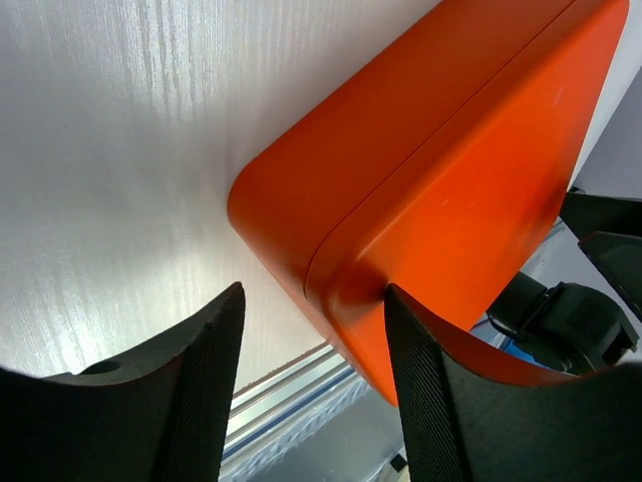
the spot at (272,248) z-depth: 0.135 m
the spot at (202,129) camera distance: 0.135 m
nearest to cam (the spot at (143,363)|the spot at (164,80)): The spot at (143,363)
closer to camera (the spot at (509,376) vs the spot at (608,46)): The spot at (509,376)
